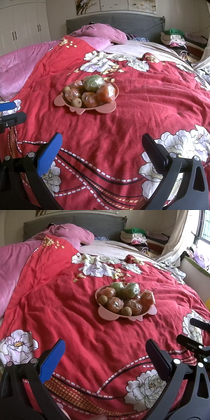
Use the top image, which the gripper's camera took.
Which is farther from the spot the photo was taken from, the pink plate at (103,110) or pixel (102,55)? Pixel (102,55).
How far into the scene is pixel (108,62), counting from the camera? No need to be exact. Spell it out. Forty-two centimetres.
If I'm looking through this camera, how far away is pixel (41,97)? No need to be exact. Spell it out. Twenty-seven centimetres.
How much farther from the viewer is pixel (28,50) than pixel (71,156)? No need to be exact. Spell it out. Twenty-one centimetres.
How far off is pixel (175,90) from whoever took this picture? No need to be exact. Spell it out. Twenty-two centimetres.
